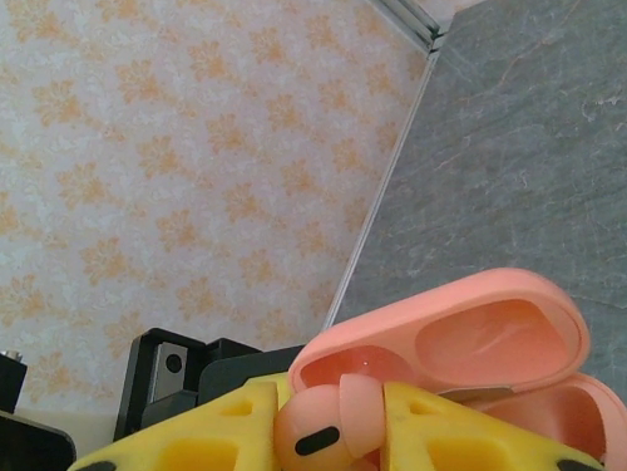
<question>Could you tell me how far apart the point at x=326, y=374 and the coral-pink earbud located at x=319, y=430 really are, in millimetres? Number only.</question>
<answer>21</answer>
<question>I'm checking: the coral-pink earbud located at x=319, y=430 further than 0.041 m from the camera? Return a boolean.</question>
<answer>true</answer>
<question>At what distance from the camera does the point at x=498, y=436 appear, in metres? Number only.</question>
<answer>0.070</answer>
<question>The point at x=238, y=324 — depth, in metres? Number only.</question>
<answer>0.690</answer>
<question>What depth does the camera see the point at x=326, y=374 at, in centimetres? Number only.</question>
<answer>10.2</answer>
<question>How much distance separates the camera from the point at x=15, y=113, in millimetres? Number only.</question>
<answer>540</answer>
